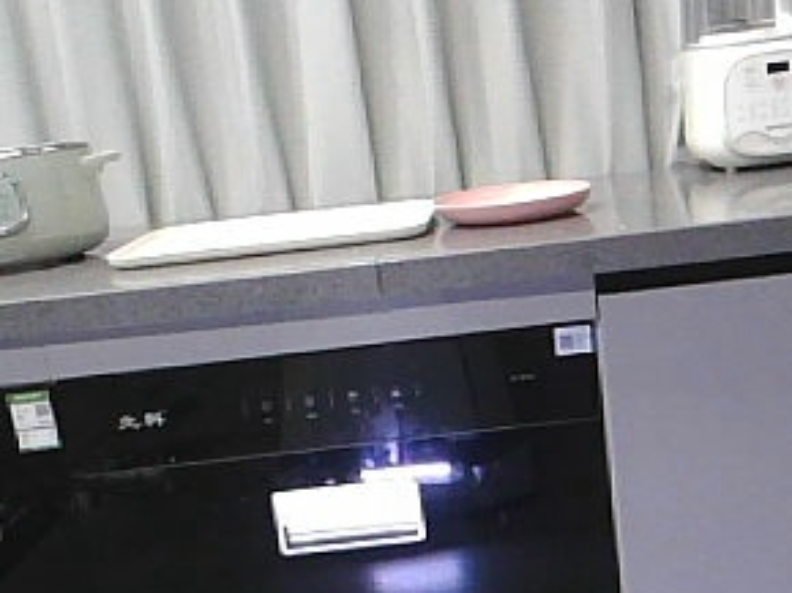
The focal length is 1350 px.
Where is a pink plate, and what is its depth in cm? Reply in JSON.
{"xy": [501, 203], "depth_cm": 157.8}
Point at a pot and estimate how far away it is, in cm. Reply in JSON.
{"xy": [4, 209], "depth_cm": 159.2}
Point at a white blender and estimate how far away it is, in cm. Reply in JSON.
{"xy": [760, 58], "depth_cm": 178.6}
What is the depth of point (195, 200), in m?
2.033
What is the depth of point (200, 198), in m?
2.039
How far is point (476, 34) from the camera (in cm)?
198.7
